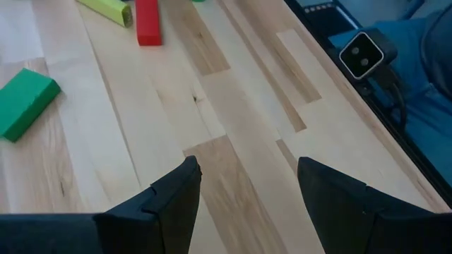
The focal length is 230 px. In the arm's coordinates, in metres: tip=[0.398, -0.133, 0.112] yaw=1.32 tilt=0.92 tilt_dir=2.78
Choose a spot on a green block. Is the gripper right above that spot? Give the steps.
Green block: at (30, 91)
Where the gripper would land: (223, 213)
Gap right in the image ≈ -0.170 m
Gap up in the image ≈ 0.088 m
Image right, in the arm's axes = (cos(yaw), sin(yaw)) = (cos(1.32), sin(1.32)) = (0.248, 0.969)
Image up, in the arm's axes = (-sin(yaw), cos(yaw)) = (-0.969, 0.248)
Move = gap right × image right + gap up × image up = -0.170 × (0.248, 0.969) + 0.088 × (-0.969, 0.248) = (-0.127, -0.143) m
New position = tip + move = (0.398, -0.133) + (-0.127, -0.143) = (0.271, -0.276) m
Distance to move = √((-0.127)² + (-0.143)²) = 0.191 m
Lined up (within 0.02 m)? 0.191 ≥ 0.02, so no
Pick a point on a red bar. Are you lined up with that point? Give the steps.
Red bar: at (143, 31)
Where the gripper would land: (223, 213)
Gap right in the image ≈ -0.093 m
Gap up in the image ≈ 0.178 m
Image right, in the arm's axes = (cos(yaw), sin(yaw)) = (cos(1.32), sin(1.32)) = (0.248, 0.969)
Image up, in the arm's axes = (-sin(yaw), cos(yaw)) = (-0.969, 0.248)
Move = gap right × image right + gap up × image up = -0.093 × (0.248, 0.969) + 0.178 × (-0.969, 0.248) = (-0.196, -0.046) m
New position = tip + move = (0.398, -0.133) + (-0.196, -0.046) = (0.202, -0.179) m
Distance to move = √((-0.196)² + (-0.046)²) = 0.201 m
Lined up (within 0.02 m)? 0.201 ≥ 0.02, so no
